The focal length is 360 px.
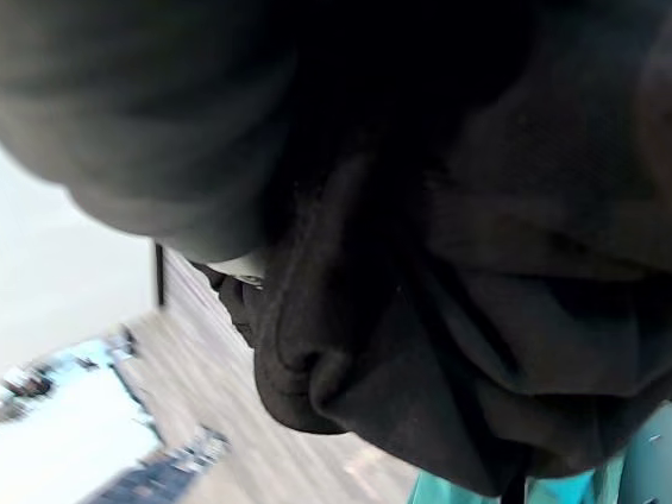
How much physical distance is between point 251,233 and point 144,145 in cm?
2.9

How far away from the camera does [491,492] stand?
0.073 metres

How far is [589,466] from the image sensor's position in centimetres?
7.3

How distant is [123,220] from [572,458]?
4.15 inches

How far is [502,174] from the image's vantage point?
0.209 feet

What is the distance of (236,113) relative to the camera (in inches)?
2.50

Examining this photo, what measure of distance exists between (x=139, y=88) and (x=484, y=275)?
0.067 meters

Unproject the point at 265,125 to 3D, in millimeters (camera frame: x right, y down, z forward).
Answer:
(-13, -24, 69)

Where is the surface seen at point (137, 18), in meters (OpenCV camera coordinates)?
(-0.026, -0.031, 0.048)

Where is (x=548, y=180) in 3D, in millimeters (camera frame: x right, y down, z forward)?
(36, -12, 61)

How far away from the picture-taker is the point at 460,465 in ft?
0.235

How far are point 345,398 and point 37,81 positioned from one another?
7.4 centimetres

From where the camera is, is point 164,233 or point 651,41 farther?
point 164,233

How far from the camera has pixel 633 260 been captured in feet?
0.206

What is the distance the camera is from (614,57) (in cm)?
6.3

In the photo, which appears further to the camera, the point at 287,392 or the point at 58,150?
the point at 287,392

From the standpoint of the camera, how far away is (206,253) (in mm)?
85

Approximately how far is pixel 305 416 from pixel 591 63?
94 mm

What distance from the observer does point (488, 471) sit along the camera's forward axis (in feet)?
0.241
